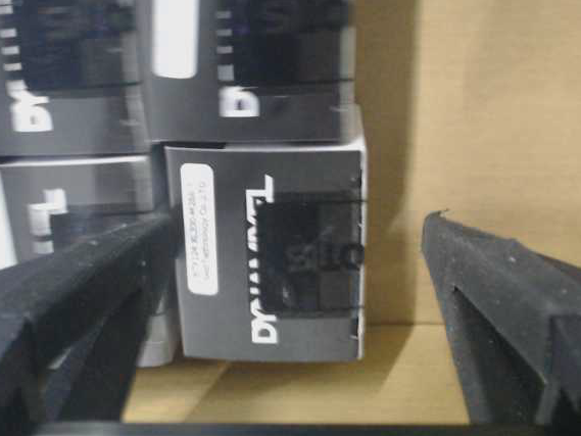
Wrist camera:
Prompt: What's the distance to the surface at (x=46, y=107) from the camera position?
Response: 150 mm.

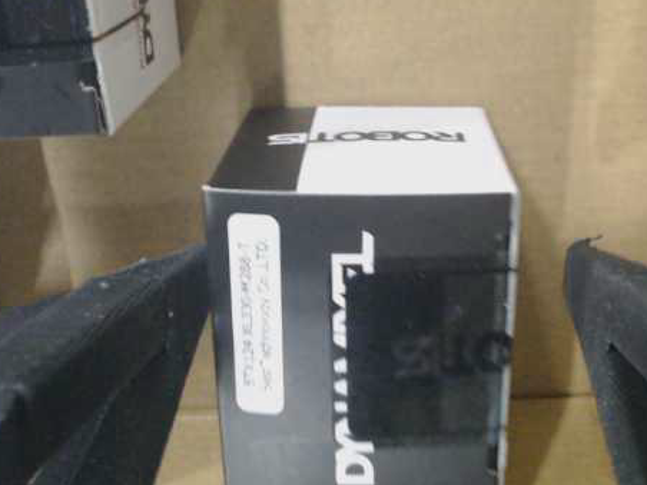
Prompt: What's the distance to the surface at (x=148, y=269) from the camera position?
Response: 137 mm.

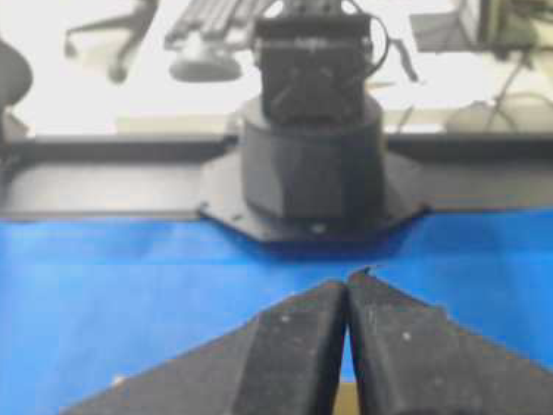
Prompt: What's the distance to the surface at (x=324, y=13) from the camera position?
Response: 681 mm.

